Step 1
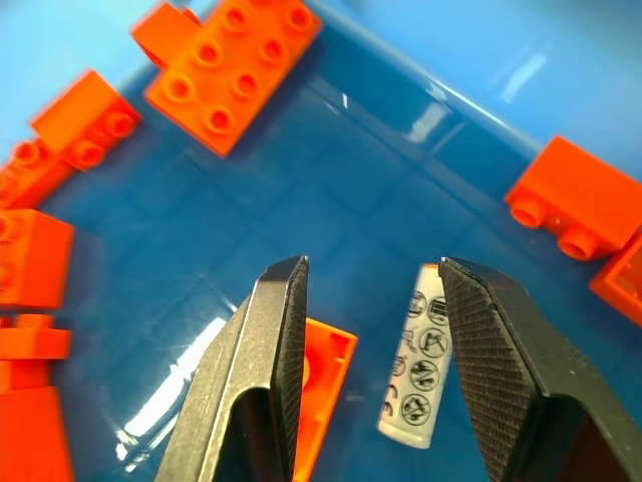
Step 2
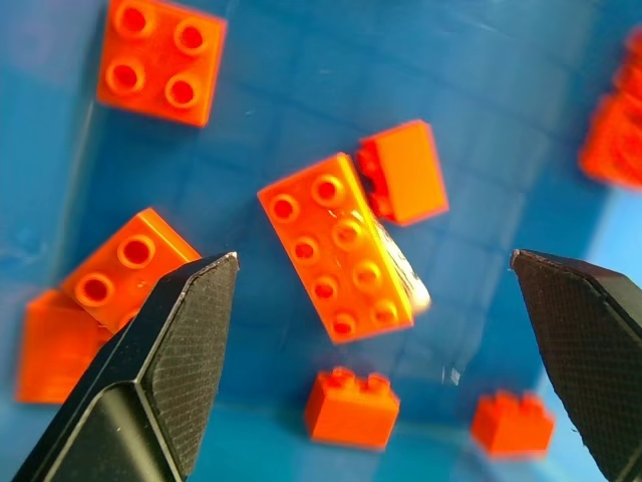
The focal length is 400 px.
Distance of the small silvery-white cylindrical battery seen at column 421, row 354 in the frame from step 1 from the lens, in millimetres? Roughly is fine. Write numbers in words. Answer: One hundred eleven millimetres.
